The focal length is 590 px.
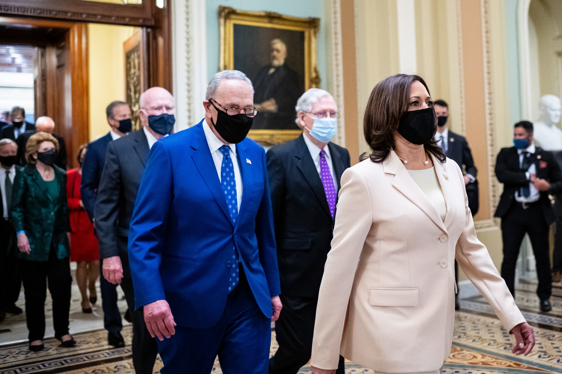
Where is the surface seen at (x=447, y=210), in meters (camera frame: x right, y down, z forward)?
(0.60, 0.08, 2.11)

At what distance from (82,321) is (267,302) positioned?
4451mm

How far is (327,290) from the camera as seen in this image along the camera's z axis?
206 cm

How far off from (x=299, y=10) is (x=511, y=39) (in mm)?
3188

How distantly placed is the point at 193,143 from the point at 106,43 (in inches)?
357

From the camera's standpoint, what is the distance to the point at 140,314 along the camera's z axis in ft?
11.5

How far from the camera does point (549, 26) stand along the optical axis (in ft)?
32.3

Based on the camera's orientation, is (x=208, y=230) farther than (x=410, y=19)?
No

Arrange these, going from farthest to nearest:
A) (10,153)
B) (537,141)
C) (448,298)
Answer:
(537,141), (10,153), (448,298)

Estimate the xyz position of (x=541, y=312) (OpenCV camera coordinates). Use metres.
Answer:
(2.72, 1.31, 6.12)

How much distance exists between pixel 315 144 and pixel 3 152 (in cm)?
441

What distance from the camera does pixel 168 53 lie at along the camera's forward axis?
21.2 ft

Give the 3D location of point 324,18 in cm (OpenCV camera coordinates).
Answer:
(57, -220, 764)

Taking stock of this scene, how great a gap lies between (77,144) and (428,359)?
944 cm

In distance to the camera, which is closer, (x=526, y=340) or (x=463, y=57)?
(x=526, y=340)

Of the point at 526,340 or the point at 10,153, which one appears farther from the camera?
the point at 10,153

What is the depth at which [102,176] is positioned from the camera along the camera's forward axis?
3.73m

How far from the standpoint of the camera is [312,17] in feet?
24.6

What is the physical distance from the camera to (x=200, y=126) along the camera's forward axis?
8.63 feet

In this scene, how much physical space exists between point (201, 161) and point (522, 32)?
7.31 metres

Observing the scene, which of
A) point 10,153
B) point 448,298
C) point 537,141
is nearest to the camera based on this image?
point 448,298

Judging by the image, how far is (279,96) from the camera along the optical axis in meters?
7.18

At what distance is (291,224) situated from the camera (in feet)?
11.3
